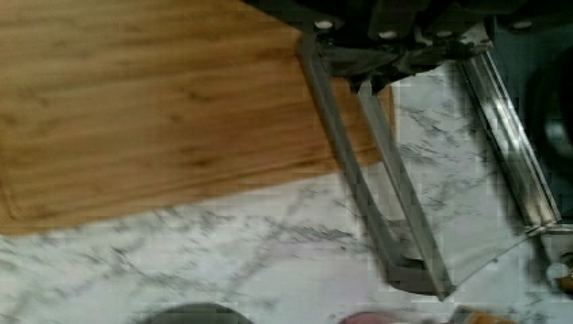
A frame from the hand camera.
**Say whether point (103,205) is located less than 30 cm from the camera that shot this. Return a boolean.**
false

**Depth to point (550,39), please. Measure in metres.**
0.490 m

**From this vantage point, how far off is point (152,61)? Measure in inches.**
16.8 in

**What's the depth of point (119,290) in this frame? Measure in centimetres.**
39.6 cm

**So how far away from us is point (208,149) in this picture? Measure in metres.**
0.420 m

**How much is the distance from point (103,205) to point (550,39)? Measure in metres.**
0.524 m

